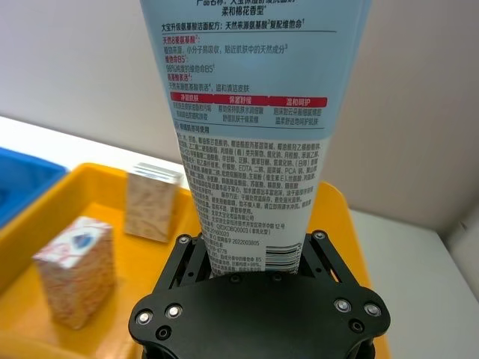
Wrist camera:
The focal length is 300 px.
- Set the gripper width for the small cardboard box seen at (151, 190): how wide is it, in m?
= 0.063
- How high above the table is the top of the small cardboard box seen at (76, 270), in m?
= 0.104
